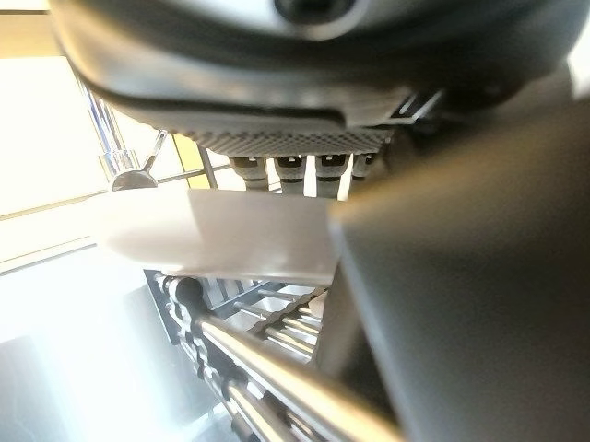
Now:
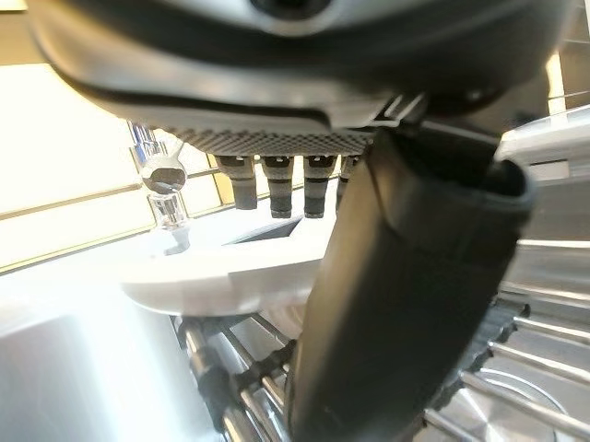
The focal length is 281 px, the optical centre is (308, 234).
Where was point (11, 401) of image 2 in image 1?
out of view
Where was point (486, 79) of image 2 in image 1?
on the gripper
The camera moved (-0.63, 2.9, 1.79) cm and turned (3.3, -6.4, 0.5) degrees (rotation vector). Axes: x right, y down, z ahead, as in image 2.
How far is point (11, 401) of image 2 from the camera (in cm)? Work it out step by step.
Same point in image 1: out of view, so can't triangulate
Depth ≈ 24.4 cm
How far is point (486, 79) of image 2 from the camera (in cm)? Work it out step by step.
Same point in image 1: it moves with the camera, so can't triangulate
Depth ≈ 4.8 cm
